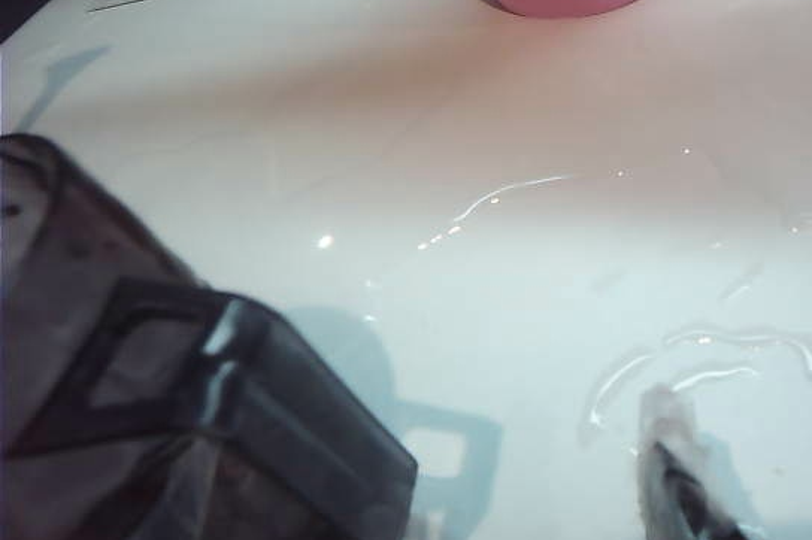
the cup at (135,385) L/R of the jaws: left
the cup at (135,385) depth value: 0.09 m
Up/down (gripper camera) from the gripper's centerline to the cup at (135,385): up
